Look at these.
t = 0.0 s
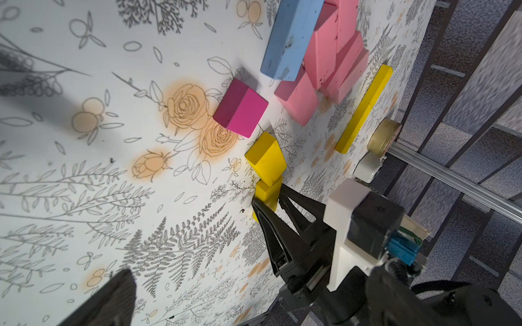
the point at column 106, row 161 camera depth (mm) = 118
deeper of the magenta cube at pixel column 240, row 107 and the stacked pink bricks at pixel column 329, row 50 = stacked pink bricks
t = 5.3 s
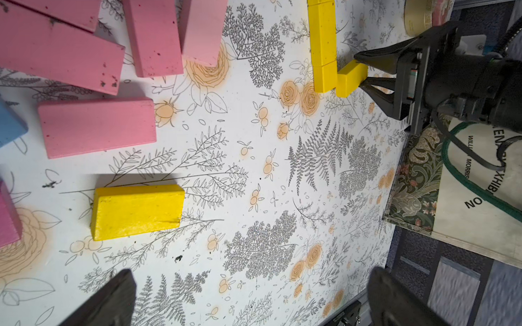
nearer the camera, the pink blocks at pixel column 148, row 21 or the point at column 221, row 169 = pink blocks at pixel column 148, row 21
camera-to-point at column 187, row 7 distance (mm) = 156
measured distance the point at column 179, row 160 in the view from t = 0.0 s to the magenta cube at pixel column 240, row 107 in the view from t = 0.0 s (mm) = 53
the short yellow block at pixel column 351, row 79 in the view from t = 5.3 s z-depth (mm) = 313
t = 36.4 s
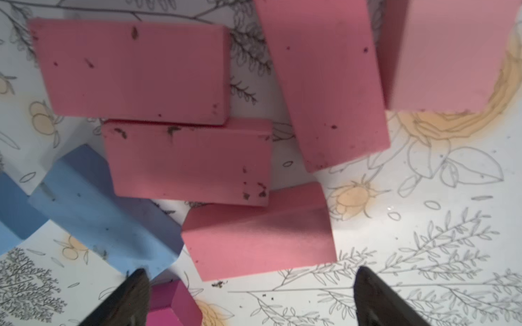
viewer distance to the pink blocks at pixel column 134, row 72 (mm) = 71
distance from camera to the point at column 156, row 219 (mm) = 106
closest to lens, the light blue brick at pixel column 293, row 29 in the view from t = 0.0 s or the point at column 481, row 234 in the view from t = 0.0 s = light blue brick at pixel column 293, row 29 in the view from t = 0.0 s
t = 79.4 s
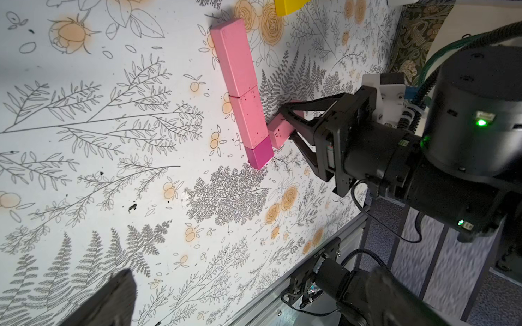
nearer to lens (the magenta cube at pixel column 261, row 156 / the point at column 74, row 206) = point at column 74, row 206
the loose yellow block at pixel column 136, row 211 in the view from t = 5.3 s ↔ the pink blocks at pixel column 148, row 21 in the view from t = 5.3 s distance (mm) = 120
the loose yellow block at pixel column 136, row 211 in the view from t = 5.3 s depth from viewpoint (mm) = 168
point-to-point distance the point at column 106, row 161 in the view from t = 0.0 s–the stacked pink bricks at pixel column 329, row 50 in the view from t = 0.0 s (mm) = 184
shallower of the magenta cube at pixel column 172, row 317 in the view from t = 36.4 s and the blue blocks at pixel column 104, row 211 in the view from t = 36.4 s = blue blocks
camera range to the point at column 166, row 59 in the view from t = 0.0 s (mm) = 112
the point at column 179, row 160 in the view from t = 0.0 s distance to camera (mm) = 157
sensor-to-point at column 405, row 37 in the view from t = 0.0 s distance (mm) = 409
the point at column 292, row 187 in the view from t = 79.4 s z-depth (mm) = 382
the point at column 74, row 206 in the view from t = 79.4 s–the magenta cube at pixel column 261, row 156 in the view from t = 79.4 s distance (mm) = 177
